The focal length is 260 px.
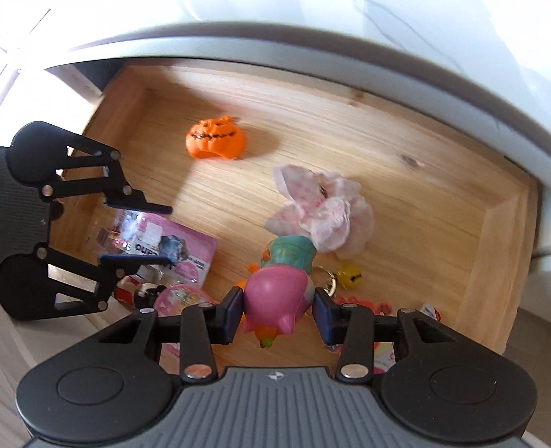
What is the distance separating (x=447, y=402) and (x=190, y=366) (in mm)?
61

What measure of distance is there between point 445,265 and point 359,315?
0.510ft

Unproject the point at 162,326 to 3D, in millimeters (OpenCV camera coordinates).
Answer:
(-41, 36, 84)

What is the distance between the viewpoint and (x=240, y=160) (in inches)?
9.64

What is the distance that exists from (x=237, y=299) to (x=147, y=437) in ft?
0.272

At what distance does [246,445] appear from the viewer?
0.033 m

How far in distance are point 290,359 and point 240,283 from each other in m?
0.082

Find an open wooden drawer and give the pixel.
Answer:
(363, 146)

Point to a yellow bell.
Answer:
(350,275)

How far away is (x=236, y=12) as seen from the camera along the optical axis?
0.093 metres

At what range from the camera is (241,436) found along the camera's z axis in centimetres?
3.5

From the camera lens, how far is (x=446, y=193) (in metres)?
0.203

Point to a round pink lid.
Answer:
(181, 300)

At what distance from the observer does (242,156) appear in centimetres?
24.5

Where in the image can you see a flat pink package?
(181, 250)

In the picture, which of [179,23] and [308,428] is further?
[179,23]

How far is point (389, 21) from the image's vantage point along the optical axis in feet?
0.252

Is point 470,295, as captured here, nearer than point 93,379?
No

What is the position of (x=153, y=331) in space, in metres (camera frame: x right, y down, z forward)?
(-0.040, 0.035, 0.075)

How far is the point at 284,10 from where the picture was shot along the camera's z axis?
0.288 ft

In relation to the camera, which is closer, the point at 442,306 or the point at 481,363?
the point at 481,363
